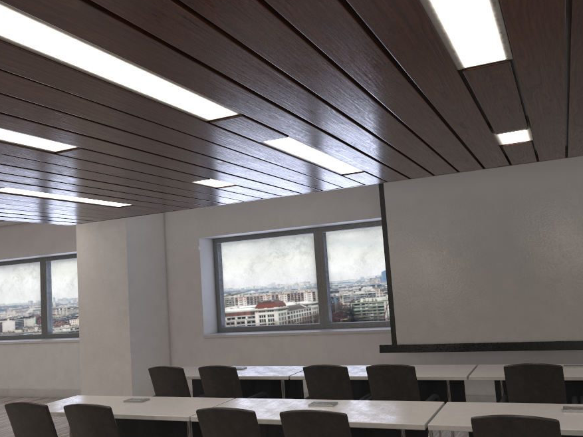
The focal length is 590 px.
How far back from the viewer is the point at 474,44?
2323mm

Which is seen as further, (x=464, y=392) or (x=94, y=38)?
(x=464, y=392)

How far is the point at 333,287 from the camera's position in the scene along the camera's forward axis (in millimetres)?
8228

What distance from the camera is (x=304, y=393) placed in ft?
25.7

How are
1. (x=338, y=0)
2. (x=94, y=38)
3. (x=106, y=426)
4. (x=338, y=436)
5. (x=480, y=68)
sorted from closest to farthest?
1. (x=338, y=0)
2. (x=94, y=38)
3. (x=480, y=68)
4. (x=338, y=436)
5. (x=106, y=426)

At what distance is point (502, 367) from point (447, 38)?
3.37 meters

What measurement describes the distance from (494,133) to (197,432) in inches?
119

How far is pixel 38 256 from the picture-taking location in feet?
33.5

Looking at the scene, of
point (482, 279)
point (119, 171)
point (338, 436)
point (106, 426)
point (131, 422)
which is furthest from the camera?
point (482, 279)

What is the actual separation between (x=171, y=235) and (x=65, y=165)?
5.02 meters

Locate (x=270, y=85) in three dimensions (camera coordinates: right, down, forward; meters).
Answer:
(-0.09, -0.59, 2.62)

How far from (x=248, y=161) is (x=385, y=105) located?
143 cm

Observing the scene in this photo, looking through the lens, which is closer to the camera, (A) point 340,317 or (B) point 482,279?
(B) point 482,279

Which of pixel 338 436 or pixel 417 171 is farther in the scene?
pixel 417 171

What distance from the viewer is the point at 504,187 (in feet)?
20.8

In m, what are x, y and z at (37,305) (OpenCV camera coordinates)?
(-4.52, 1.55, 10.56)

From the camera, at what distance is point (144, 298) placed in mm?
8389

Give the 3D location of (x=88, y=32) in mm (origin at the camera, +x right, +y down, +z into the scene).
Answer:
(-678, -621, 1979)

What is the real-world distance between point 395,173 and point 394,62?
105 inches

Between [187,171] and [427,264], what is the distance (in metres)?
3.33

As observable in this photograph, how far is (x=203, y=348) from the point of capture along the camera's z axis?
855 cm

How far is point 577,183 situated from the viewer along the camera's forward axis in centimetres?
605

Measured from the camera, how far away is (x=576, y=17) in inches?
83.0
